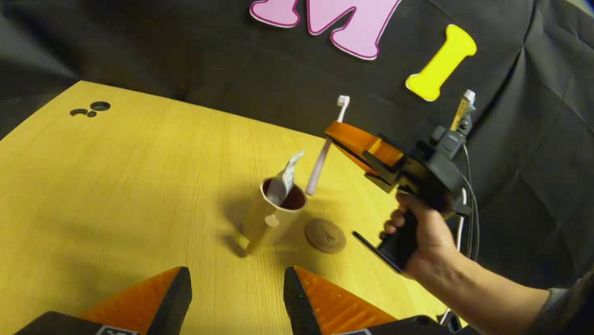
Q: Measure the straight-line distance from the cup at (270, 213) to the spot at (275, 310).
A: 161 mm.
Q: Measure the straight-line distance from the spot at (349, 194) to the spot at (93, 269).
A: 568 mm.
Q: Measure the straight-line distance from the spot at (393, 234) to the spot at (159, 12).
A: 661 mm.
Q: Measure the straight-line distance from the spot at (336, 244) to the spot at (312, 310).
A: 396 mm.
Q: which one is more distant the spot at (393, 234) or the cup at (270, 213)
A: The cup at (270, 213).
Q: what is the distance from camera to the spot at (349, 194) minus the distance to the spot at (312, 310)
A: 544 mm.
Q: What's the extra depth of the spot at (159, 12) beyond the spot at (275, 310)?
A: 118 mm.
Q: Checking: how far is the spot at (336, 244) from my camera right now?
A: 482 mm.
